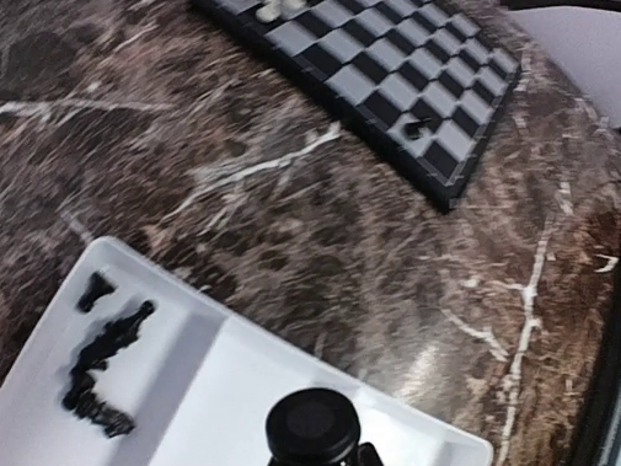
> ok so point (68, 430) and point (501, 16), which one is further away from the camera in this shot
Point (501, 16)
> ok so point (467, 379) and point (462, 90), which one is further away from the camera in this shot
Point (462, 90)
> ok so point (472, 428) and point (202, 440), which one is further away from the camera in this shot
Point (472, 428)
